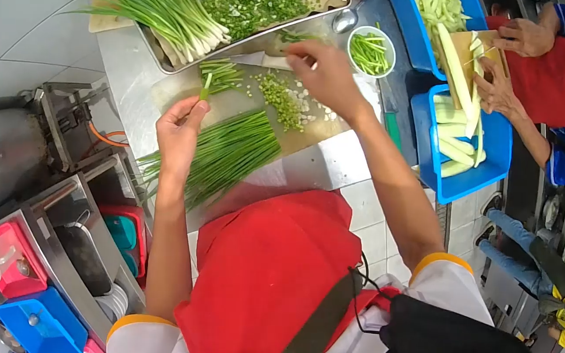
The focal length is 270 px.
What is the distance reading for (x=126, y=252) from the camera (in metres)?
0.995

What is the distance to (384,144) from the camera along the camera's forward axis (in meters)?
0.342

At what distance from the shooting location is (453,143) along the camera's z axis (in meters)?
0.550

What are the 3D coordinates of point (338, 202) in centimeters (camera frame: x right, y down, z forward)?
(12.1, 5.4, 57.6)

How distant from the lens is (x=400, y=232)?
36.6cm

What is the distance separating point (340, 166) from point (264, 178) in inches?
6.11

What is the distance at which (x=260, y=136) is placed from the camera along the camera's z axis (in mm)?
471

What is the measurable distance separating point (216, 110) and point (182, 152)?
0.127 metres

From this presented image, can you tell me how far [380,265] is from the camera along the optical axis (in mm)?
1557

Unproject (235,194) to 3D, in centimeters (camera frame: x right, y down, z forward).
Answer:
(-8.9, 3.5, 51.0)

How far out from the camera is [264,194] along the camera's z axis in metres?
0.523

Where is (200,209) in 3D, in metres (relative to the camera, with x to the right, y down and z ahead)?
(-0.160, 0.064, 0.509)

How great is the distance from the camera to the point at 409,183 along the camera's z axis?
0.345m

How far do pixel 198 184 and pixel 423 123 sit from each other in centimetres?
45.7

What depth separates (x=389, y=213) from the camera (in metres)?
0.377
